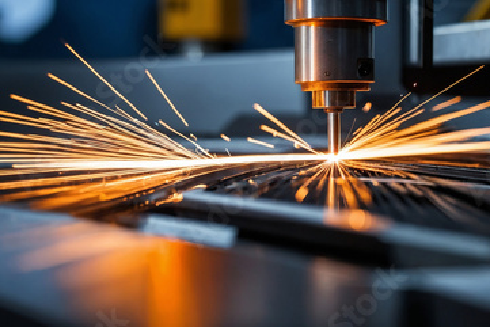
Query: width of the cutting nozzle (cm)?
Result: 0.9
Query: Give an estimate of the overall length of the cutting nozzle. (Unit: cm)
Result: 2.7
